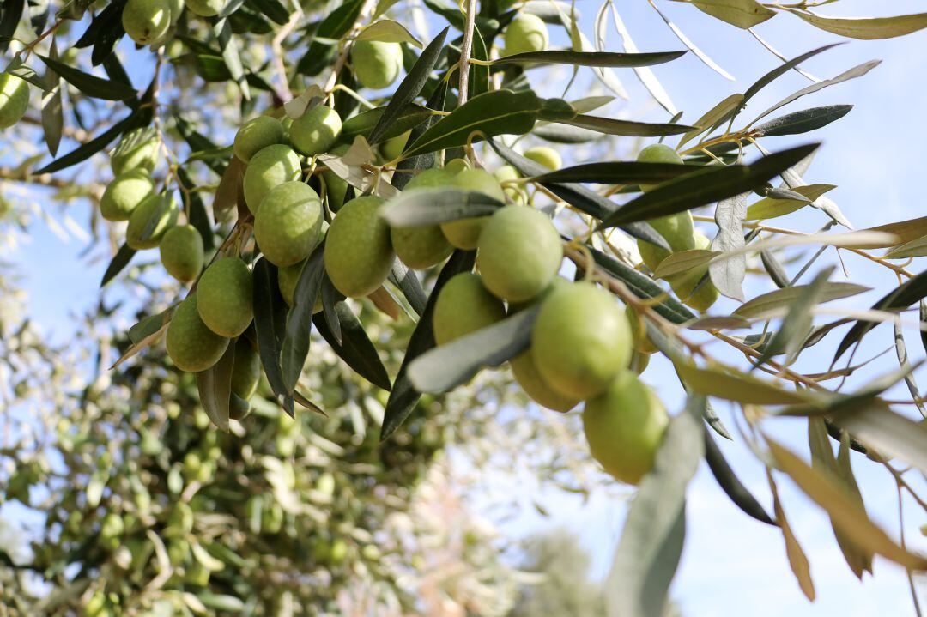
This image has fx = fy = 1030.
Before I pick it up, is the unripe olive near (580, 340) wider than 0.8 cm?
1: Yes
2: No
1: Yes
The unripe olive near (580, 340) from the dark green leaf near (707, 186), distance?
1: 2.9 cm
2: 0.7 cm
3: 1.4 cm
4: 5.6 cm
4: 5.6 cm
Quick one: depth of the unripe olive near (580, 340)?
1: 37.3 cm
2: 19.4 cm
2: 19.4 cm
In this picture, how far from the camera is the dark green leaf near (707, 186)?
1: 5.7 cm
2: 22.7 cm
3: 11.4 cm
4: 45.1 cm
2: 22.7 cm
